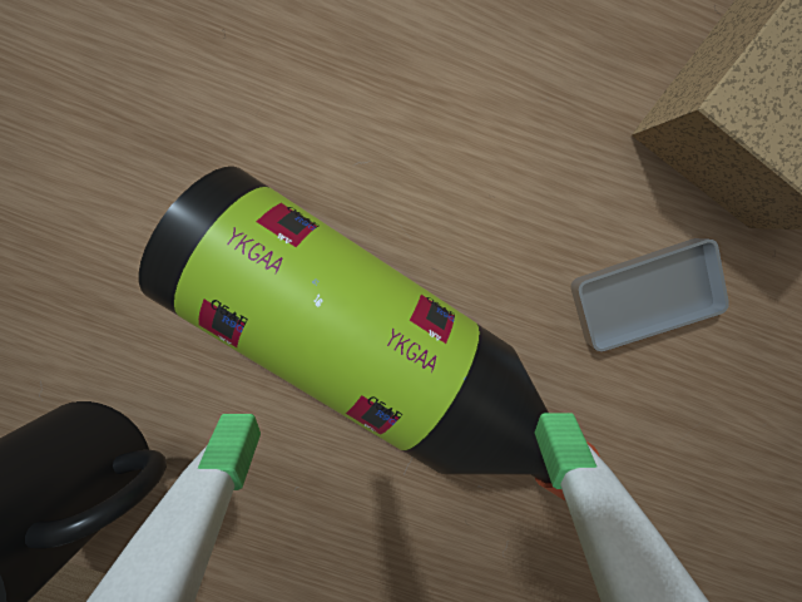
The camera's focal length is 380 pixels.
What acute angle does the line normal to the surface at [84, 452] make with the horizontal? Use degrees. 0
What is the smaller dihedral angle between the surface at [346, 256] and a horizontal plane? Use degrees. 63
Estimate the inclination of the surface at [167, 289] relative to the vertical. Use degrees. 64
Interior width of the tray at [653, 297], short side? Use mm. 36
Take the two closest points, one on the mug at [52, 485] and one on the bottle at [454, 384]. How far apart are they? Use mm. 78
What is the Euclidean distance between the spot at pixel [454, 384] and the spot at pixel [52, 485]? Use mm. 188
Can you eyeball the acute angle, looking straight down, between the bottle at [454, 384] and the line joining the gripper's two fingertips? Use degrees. 33
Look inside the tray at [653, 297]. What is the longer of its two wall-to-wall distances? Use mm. 66
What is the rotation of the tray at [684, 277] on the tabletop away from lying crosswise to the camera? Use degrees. 20
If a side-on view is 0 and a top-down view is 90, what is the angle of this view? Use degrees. 78
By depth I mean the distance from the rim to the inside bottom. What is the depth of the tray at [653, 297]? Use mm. 8
